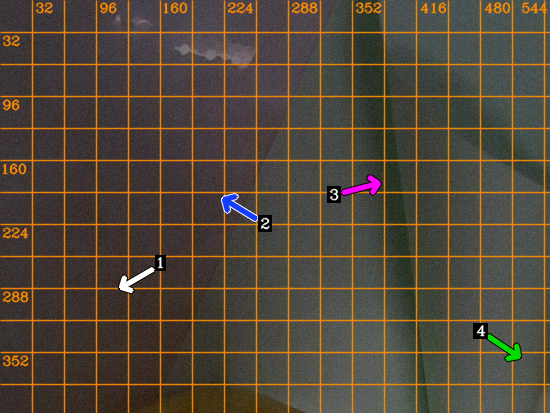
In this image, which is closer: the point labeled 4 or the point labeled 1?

The point labeled 1.

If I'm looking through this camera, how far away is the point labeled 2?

Around 8.0 cm.

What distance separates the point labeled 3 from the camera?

Around 9.1 cm.

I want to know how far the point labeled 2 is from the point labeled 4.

Around 6.0 cm.

